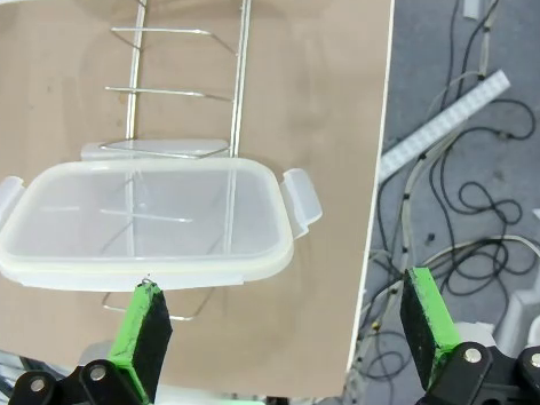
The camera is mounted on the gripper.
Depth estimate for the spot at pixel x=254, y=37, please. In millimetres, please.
~322 mm
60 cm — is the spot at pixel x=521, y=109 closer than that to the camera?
No
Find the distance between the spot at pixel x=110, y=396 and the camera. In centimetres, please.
~8.2 cm
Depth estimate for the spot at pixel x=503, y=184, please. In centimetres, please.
~124.1 cm
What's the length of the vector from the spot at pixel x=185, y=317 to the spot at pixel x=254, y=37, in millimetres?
~258 mm
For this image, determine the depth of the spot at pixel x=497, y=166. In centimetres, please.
~123.2 cm
